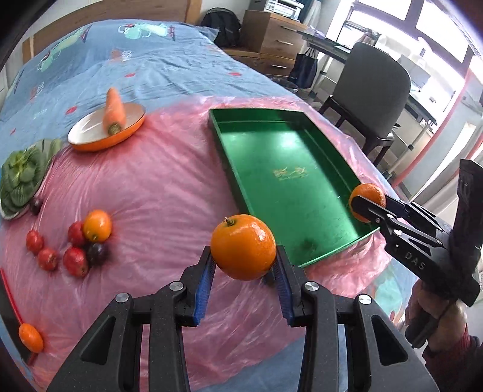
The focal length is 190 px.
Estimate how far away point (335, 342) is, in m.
0.045
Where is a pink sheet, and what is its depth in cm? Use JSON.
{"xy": [145, 193], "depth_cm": 21.4}
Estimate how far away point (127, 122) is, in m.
0.280
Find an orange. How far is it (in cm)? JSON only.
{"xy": [243, 250], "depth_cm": 9.8}
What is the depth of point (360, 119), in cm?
78.5
